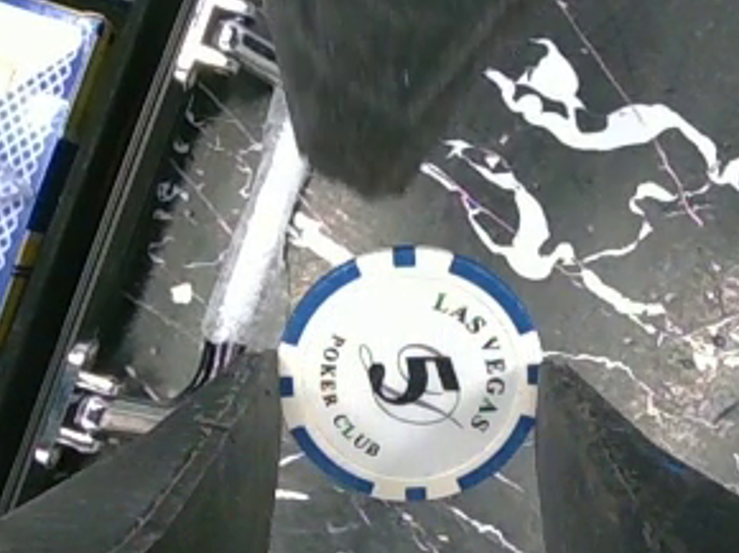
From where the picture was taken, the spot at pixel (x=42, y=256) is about 24.9 centimetres away.
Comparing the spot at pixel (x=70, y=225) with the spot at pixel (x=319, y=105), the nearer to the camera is the spot at pixel (x=319, y=105).
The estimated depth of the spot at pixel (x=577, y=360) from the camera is 28.6 centimetres.
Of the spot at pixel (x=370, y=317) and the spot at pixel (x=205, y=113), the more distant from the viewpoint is the spot at pixel (x=205, y=113).
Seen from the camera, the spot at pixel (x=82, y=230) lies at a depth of 25.6 centimetres.
